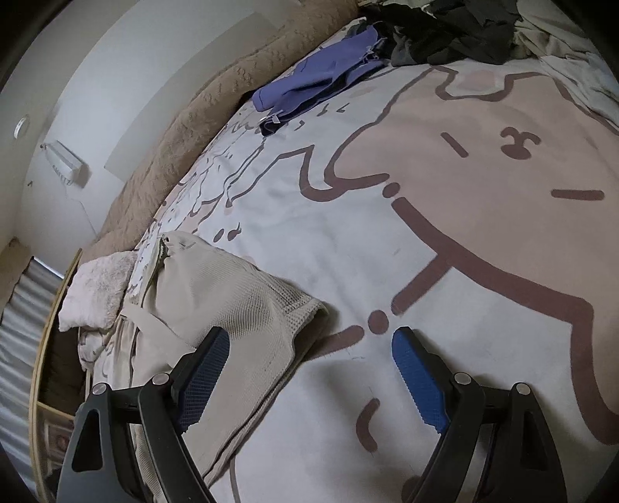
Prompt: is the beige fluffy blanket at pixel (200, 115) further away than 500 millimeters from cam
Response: yes

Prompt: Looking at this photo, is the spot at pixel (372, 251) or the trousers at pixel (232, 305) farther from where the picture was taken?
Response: the trousers at pixel (232, 305)

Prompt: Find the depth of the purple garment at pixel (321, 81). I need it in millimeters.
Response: approximately 358 millimeters

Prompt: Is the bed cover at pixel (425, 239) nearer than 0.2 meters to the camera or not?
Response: yes

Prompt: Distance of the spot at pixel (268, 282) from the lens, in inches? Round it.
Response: approximately 7 inches

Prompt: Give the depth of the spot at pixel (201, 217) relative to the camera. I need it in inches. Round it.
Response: approximately 17 inches

